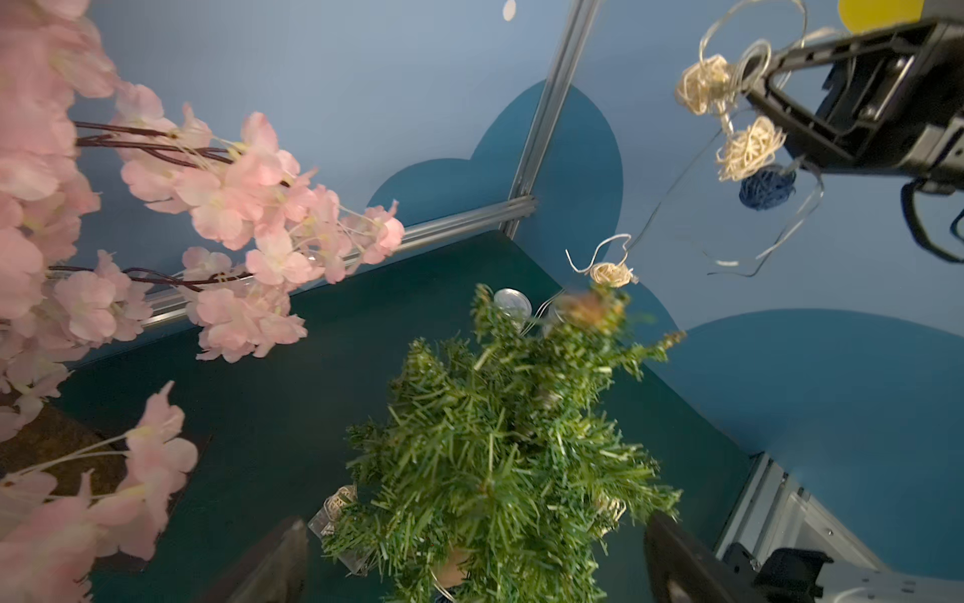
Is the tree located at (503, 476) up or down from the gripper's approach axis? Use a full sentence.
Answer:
In the tool frame, the vertical direction toward the tree located at (503, 476) is down.
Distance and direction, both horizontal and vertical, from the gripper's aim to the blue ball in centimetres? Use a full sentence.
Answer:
Getting the TCP in line with the blue ball takes 19.3 cm right and 6.2 cm up.
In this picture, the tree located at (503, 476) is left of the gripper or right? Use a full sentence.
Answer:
Relative to the end effector, the tree located at (503, 476) falls on the right.
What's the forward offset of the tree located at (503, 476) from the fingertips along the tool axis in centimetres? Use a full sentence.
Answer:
Along the tool axis, the tree located at (503, 476) sits beyond the tool tip by 6.4 cm.
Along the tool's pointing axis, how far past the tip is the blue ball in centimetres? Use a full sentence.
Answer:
Depth-wise, along the approach, the blue ball lies in front of the fingers by 17.3 cm.
